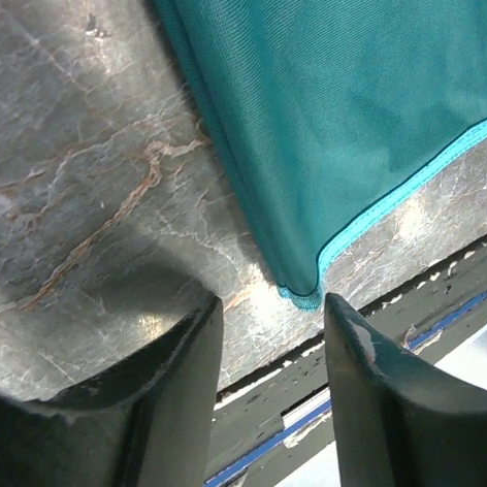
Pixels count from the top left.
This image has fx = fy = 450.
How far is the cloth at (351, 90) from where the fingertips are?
3 in

